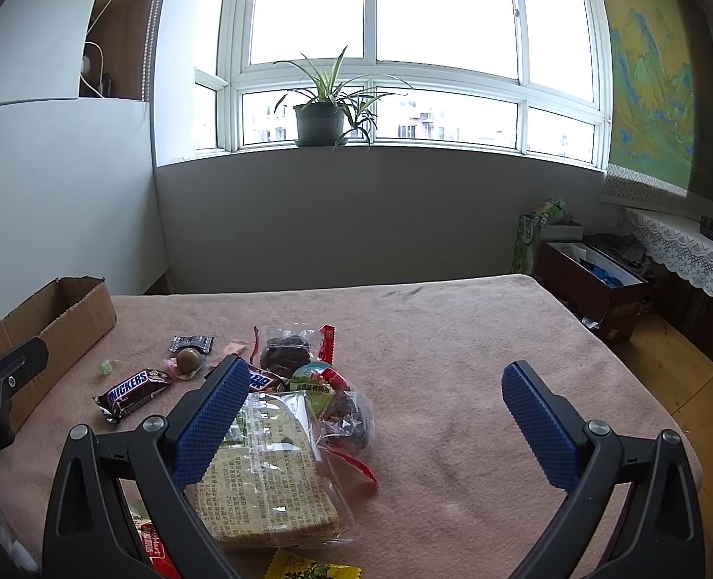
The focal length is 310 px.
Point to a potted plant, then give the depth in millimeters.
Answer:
(322,118), 698 millimeters

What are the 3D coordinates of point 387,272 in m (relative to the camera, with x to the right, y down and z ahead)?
(0.092, -0.050, 0.896)

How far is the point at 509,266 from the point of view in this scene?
36.38 inches

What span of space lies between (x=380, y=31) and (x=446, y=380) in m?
1.657

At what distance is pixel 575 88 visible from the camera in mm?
1246

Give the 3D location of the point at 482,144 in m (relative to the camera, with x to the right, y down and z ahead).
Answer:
(0.691, -0.795, 1.447)

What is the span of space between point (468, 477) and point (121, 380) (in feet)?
1.095

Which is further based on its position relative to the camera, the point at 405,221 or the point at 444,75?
the point at 444,75

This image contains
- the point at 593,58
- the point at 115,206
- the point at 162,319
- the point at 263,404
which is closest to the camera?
the point at 263,404

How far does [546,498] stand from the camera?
5.49 inches

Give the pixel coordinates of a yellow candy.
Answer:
(312, 578)

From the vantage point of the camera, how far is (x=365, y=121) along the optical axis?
0.570 meters

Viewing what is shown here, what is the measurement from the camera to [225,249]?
0.825m

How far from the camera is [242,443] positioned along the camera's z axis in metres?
0.161

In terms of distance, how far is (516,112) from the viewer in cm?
137.0

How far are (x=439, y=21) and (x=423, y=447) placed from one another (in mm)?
1843

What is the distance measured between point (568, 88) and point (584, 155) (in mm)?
478

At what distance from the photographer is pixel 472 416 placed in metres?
0.217

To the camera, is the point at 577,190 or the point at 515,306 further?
the point at 577,190
